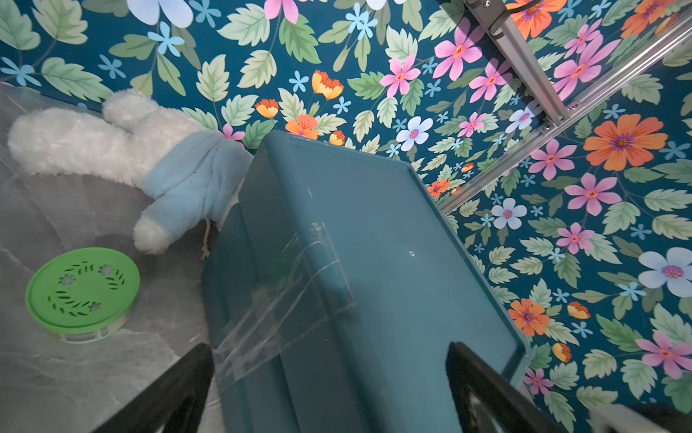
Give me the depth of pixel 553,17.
42.7 centimetres
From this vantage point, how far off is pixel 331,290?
12.7 centimetres
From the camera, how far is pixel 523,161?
70.1 centimetres
